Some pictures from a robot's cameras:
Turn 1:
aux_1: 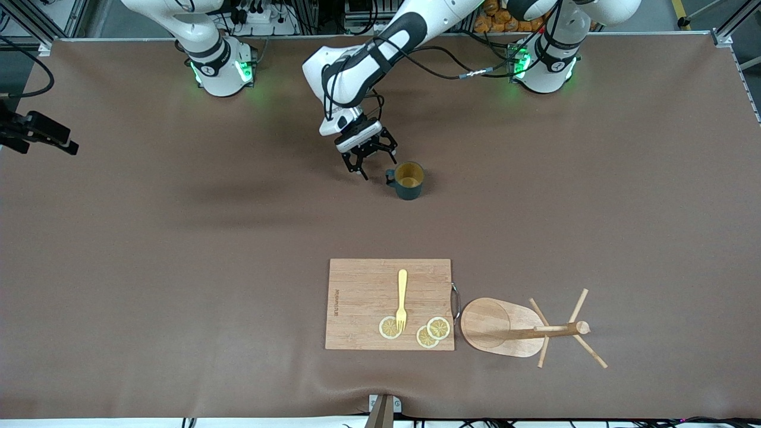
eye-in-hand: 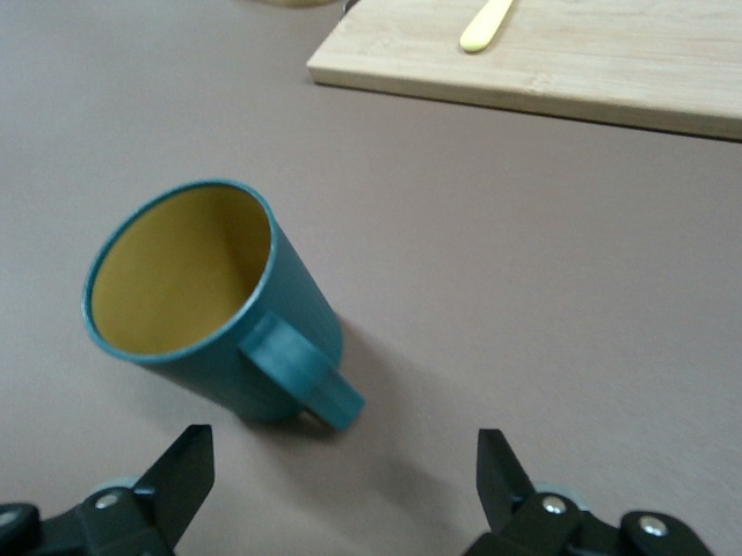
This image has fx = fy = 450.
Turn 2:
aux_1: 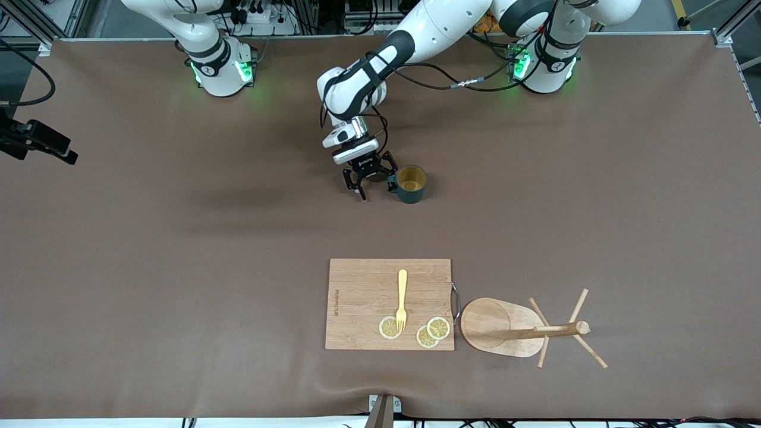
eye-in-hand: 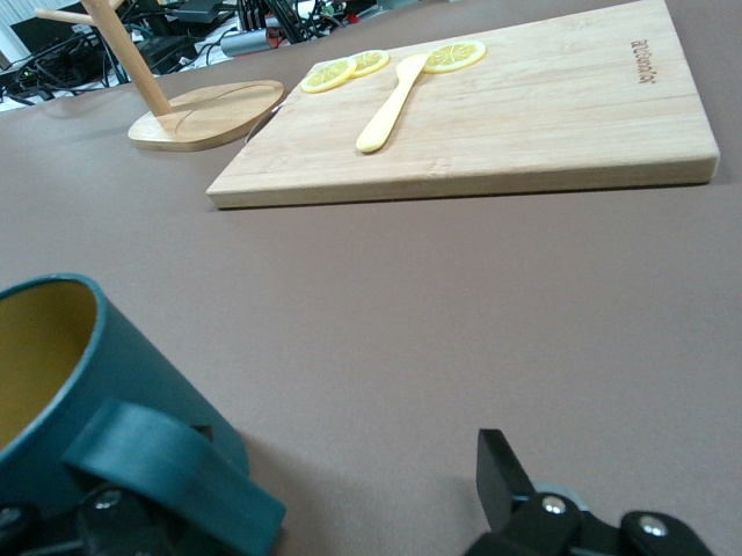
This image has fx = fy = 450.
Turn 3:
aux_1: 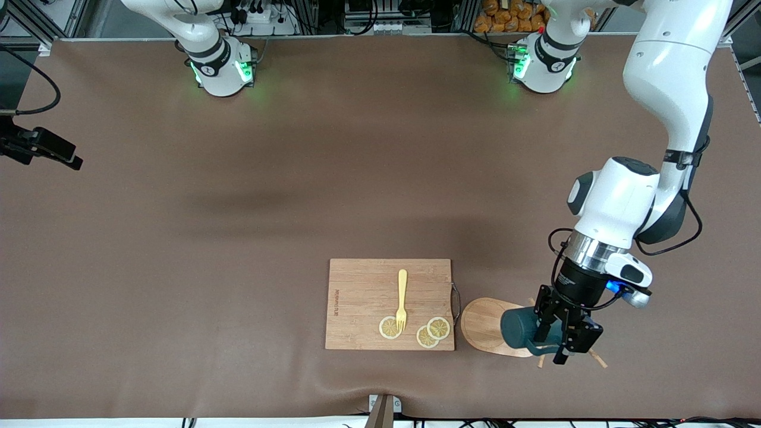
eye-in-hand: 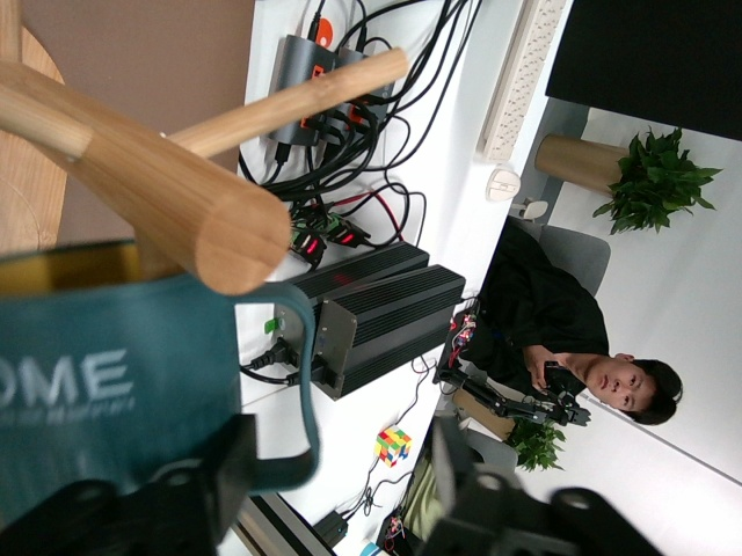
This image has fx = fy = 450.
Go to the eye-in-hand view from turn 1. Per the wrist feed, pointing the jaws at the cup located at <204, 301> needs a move up.
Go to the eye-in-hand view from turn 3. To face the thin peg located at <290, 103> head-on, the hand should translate 2 cm to the left and 12 cm up.
